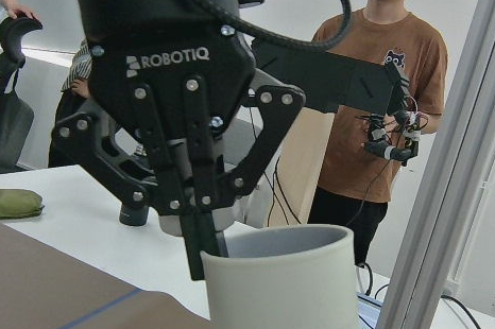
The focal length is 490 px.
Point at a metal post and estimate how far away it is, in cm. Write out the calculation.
Position in the image: (455, 184)
Opposite edges: (432, 151), (489, 169)
Apparent size = sqrt((489 - 432)**2 + (169 - 151)**2) = 60 px
True size ~ 6.7 cm
Depth = focal length * true size / apparent size = 490 * 6.7 / 60 = 54.7 cm
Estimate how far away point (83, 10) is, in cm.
21.7
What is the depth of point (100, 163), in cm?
23.9
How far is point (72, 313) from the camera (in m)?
0.678
